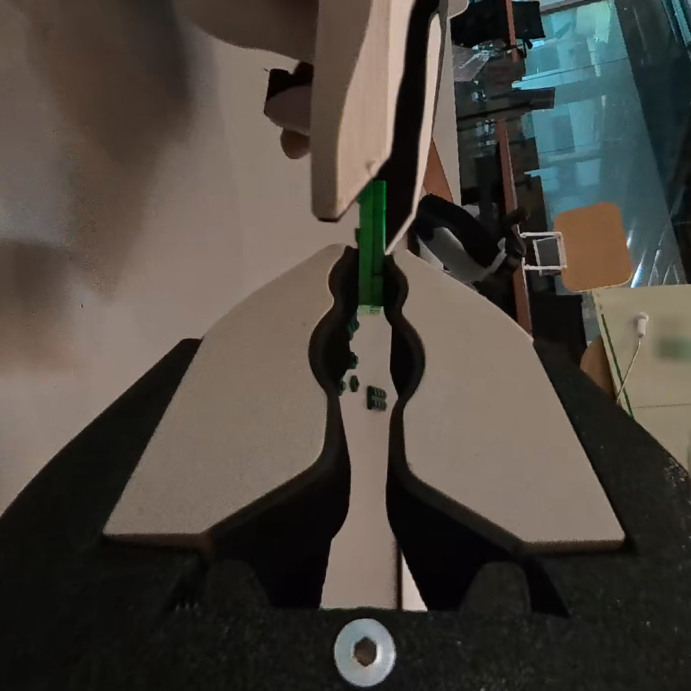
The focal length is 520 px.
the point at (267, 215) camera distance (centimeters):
25.5
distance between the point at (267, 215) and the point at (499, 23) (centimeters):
362.5
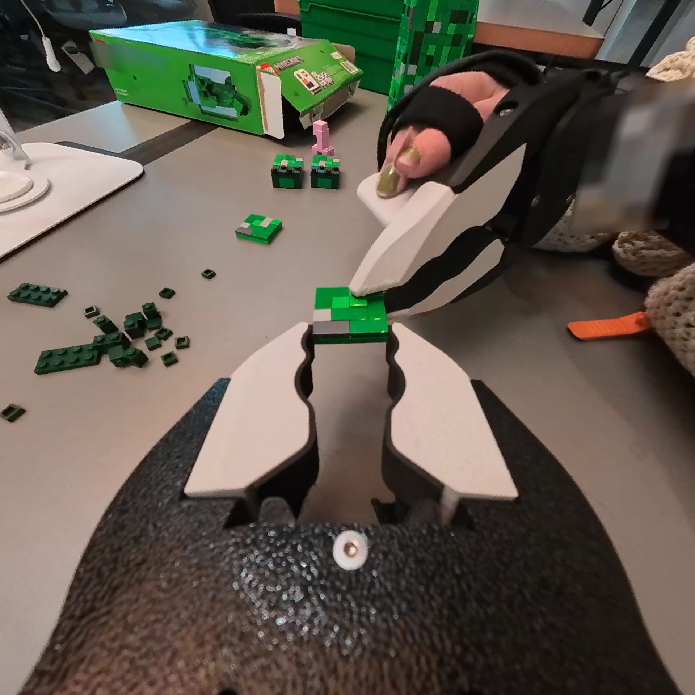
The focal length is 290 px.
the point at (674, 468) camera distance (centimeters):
16.8
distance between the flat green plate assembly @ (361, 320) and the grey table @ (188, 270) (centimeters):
18.6
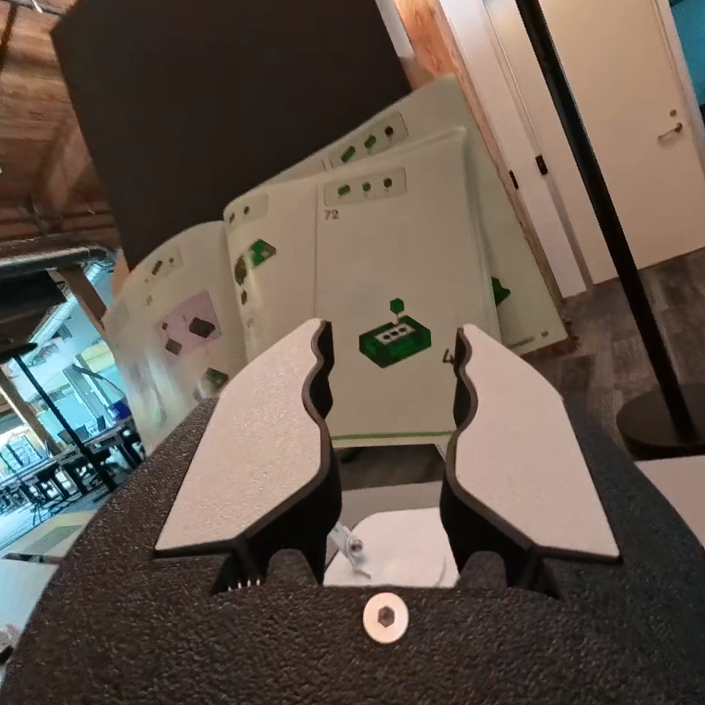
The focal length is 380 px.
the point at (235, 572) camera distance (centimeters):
6.4
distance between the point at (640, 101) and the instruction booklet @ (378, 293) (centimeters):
353.5
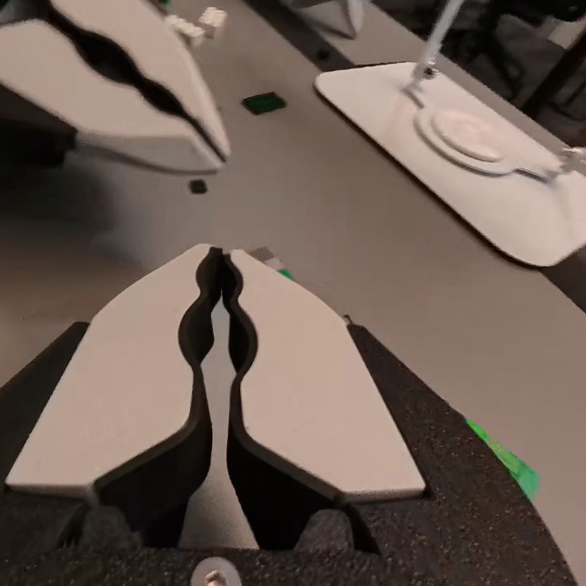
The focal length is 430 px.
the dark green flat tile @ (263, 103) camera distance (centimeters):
31.4
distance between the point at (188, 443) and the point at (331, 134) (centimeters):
29.7
